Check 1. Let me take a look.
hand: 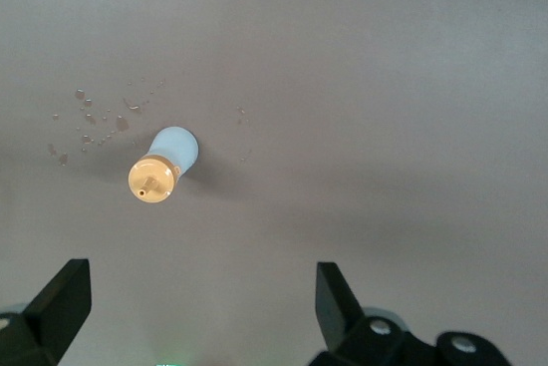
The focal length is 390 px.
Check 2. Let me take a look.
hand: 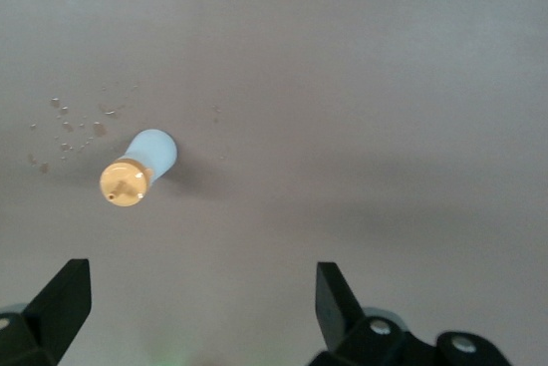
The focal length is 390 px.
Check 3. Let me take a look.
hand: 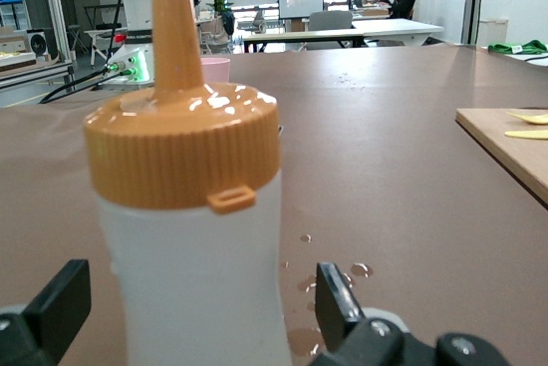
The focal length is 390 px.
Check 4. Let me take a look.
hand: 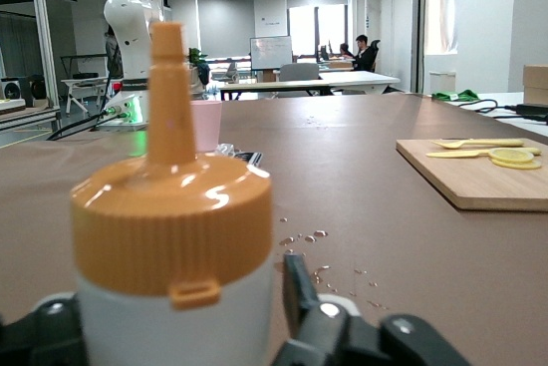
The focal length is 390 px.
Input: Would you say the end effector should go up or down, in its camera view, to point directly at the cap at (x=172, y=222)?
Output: up
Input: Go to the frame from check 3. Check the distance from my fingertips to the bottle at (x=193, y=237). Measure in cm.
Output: 9.2
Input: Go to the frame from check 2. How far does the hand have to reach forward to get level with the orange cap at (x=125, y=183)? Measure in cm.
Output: 27.2
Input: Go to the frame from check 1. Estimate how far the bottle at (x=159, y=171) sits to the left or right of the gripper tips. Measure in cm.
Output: left: 6.8
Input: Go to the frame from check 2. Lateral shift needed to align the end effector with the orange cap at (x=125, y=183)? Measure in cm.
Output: left: 10.7
